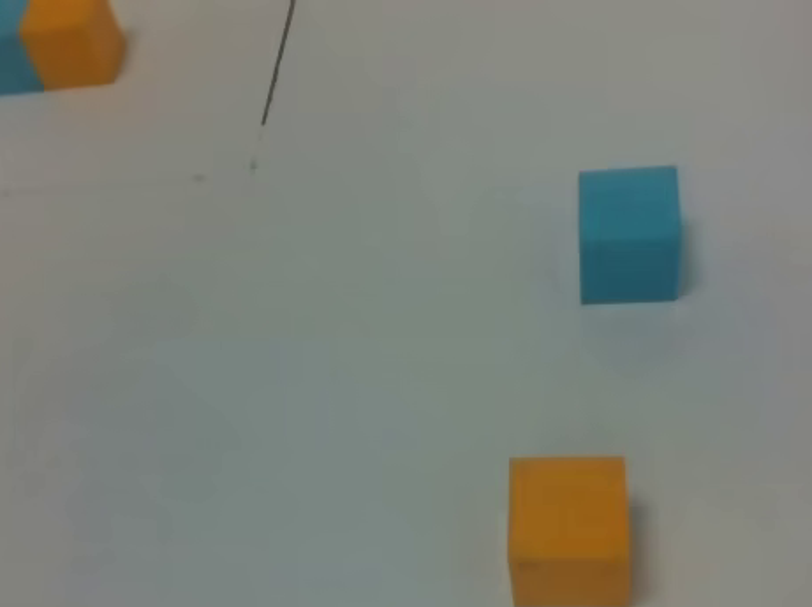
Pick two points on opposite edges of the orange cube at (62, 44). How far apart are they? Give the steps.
Actual span: about 5.4 cm
Edges: (25, 44), (124, 44)
Span in the image = 124 - 25 = 99 px
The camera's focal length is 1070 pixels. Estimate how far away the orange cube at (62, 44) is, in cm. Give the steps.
Depth = focal length * actual span / span in the image = 1070 * 5.4 / 99 = 58.4 cm
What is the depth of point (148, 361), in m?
0.470
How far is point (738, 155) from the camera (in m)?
0.506
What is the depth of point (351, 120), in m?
0.557
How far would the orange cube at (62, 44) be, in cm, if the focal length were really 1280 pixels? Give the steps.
Depth = focal length * actual span / span in the image = 1280 * 5.4 / 99 = 69.8 cm
